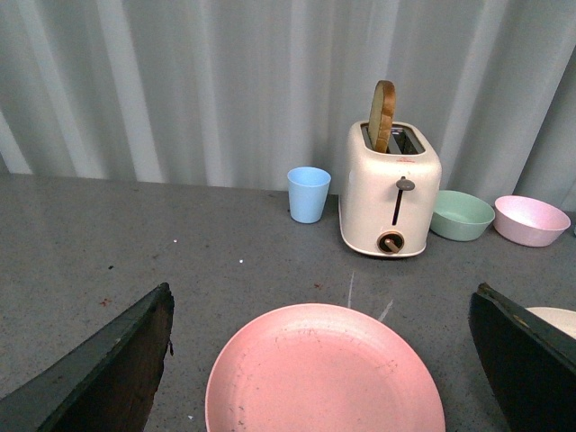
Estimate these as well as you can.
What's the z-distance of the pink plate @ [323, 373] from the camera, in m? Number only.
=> 0.389
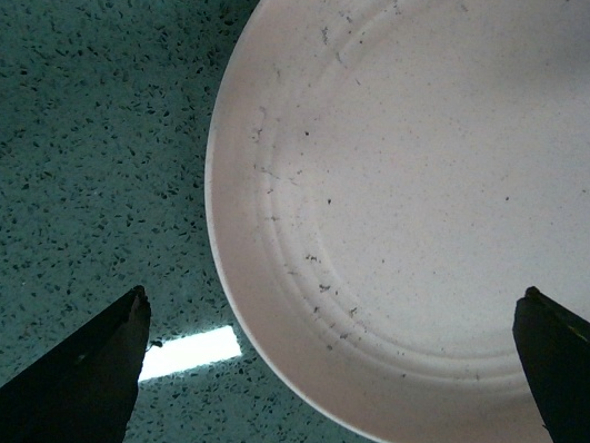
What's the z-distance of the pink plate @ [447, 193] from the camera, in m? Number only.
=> 0.179
